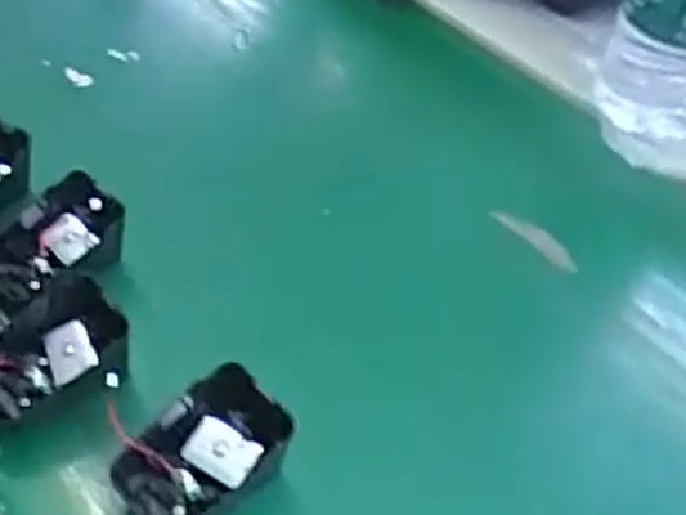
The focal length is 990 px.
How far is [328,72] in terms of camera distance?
28.12 inches

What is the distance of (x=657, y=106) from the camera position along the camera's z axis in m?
0.61

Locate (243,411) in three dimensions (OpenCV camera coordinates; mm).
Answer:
(-41, 62, 409)

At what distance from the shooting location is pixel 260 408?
1.335 feet

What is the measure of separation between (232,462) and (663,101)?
1.137 feet

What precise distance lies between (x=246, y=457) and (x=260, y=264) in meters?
0.44

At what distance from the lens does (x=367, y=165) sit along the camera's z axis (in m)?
0.73

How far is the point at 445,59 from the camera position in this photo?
2.114 ft

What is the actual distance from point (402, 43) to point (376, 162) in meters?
0.10

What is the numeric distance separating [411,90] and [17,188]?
289mm

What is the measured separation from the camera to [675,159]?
583 mm

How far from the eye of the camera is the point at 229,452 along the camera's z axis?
40.9 cm

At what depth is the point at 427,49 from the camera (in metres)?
0.65

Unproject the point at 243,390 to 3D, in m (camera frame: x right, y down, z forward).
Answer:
(-0.041, 0.054, 0.411)

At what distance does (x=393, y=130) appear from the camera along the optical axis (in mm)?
705

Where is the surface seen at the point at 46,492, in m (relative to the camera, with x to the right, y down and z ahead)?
(-0.129, 0.103, 0.430)
